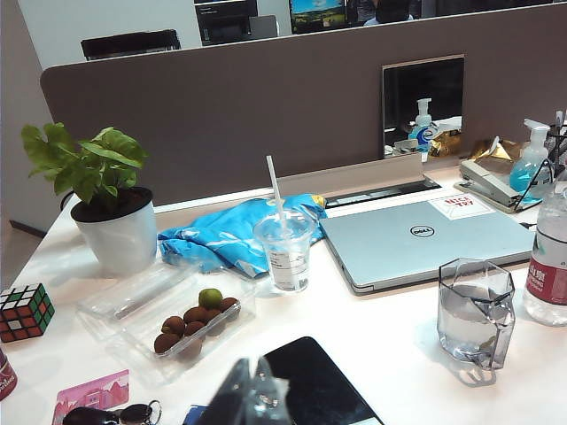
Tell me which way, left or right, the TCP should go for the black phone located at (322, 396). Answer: right
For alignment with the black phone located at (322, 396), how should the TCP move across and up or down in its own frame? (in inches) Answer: 1.6 to the right, then 12.4 down
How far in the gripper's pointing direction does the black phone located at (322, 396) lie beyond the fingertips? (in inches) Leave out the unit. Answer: 9.0
